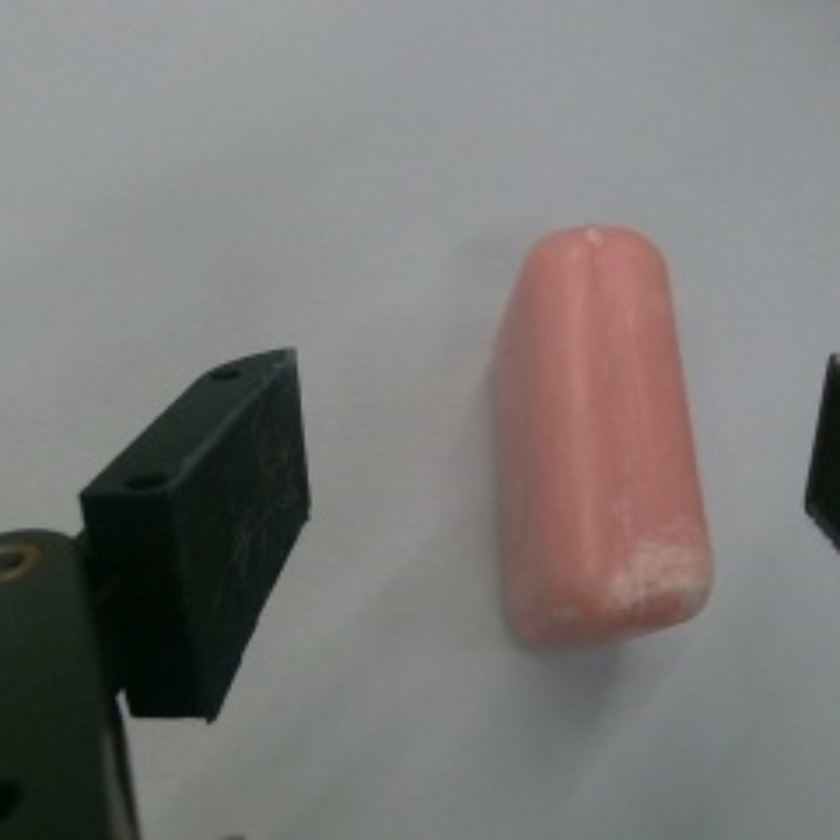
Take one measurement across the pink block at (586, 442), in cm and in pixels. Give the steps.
True size ≈ 7.6 cm
Edges: (553, 231), (617, 639)
Size in the image = √((617 − 553)² + (639 − 231)²) = 413 px
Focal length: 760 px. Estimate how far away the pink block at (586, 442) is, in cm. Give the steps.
Distance from the camera = focal length × true size / size in the image = 760 × 7.6 / 413 = 14.0 cm
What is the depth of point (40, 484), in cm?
16.2
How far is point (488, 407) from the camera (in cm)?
18.5
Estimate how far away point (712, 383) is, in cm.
19.7
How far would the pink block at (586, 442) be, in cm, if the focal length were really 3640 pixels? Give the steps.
Distance from the camera = focal length × true size / size in the image = 3640 × 7.6 / 413 = 67.0 cm
